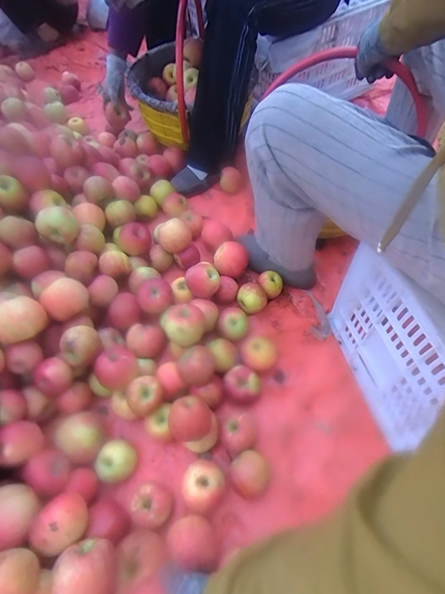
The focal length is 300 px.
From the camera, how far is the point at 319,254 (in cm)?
80.1

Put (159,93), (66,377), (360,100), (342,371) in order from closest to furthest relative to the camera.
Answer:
(66,377) < (342,371) < (159,93) < (360,100)

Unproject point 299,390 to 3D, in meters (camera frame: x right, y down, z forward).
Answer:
(0.163, 0.198, 0.642)

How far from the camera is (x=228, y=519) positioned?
0.537 metres

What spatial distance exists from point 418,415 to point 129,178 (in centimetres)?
88.8

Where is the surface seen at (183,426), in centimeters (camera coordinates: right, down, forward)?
(-6.6, 21.7, 51.1)

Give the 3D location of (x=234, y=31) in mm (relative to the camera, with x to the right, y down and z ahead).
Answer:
(27, -590, 677)

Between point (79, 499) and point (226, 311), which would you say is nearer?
point (79, 499)

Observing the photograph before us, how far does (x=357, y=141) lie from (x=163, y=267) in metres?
0.530

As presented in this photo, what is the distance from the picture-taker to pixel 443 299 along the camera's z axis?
395 mm

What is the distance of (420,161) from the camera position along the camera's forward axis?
14.67 inches

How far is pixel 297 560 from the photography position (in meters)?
0.259

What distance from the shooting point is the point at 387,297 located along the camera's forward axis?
508 mm

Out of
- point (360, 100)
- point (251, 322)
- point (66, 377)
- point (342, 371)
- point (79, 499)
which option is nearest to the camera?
point (79, 499)

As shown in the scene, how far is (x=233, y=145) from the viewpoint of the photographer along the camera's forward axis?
91.4cm

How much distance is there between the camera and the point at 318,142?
36.7 centimetres

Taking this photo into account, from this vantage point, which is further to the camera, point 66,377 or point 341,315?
point 341,315

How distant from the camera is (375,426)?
60.2 cm

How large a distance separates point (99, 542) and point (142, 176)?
874 millimetres

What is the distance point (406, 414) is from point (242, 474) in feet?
0.988

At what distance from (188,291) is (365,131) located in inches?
18.61

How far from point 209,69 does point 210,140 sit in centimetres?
16.6

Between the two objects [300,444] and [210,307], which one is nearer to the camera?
[300,444]
